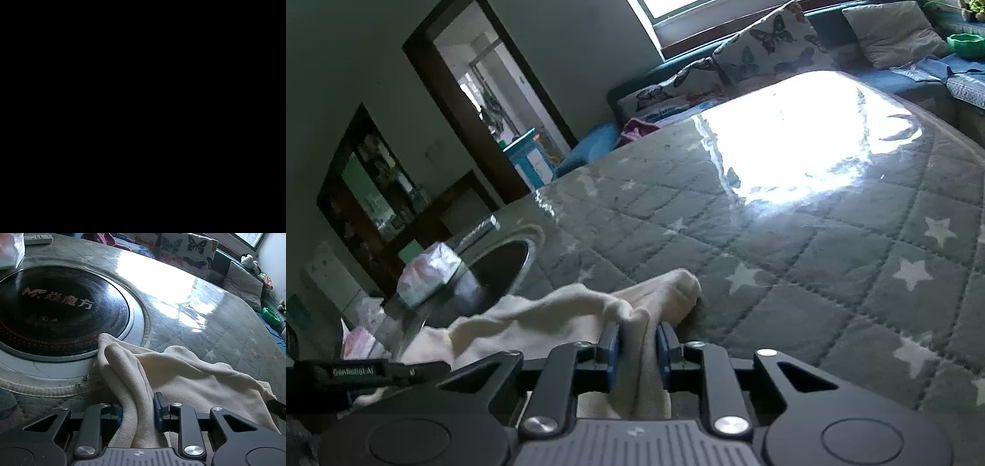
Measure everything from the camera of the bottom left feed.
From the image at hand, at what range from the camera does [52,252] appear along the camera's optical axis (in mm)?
352

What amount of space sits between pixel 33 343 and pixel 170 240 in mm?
1809

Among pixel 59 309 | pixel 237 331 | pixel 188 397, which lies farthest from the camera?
pixel 237 331

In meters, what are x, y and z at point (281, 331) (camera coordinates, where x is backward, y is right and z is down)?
(-1.722, 1.636, -0.218)

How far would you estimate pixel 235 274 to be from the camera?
1877mm

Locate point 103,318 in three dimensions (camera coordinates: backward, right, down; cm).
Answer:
(-25.9, -5.6, -4.5)

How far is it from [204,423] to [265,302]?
8.711ft

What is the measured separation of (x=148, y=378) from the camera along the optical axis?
0.177 m

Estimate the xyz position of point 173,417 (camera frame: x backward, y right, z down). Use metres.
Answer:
(-0.105, 0.018, 0.040)

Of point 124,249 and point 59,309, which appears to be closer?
point 59,309

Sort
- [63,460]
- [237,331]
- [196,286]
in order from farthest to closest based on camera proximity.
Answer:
[196,286]
[237,331]
[63,460]

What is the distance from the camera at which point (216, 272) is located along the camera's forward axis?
1913 millimetres

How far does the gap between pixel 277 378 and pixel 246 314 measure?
0.883 feet

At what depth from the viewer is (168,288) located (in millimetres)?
414

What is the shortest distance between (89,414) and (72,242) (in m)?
0.512

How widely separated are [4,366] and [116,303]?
7.82 inches

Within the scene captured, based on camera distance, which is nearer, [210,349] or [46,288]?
[46,288]

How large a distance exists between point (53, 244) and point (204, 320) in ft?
1.377

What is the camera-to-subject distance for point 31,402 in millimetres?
138

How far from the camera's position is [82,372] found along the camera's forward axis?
7.30 inches

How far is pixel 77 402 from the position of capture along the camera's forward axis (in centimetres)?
15.9

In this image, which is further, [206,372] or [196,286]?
[196,286]

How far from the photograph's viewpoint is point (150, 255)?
1.518m
